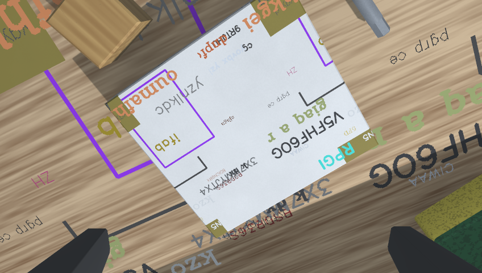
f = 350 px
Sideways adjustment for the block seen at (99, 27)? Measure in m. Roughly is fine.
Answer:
Left: 0.08 meters.
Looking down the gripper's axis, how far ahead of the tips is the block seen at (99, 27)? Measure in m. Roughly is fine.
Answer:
0.11 meters.
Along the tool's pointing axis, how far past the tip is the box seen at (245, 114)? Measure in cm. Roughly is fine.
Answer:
11 centimeters.
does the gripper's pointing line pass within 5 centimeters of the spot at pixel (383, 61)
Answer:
No.
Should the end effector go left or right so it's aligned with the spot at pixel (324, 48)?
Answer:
Right.
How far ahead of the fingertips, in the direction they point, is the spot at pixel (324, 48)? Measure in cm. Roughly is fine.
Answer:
11 centimeters.
